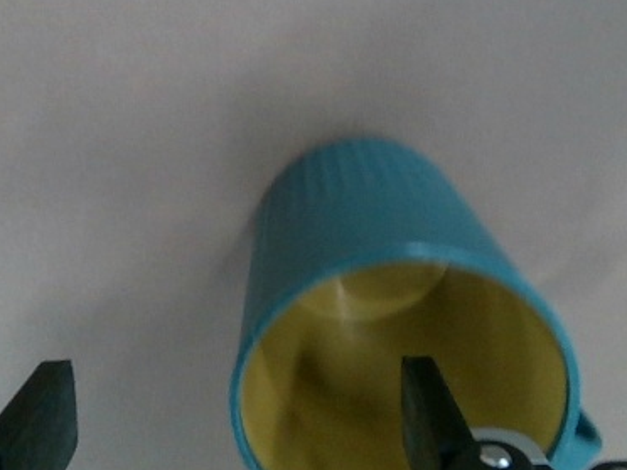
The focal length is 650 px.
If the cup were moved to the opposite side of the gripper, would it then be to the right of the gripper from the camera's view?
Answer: no
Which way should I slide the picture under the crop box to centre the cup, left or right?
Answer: left
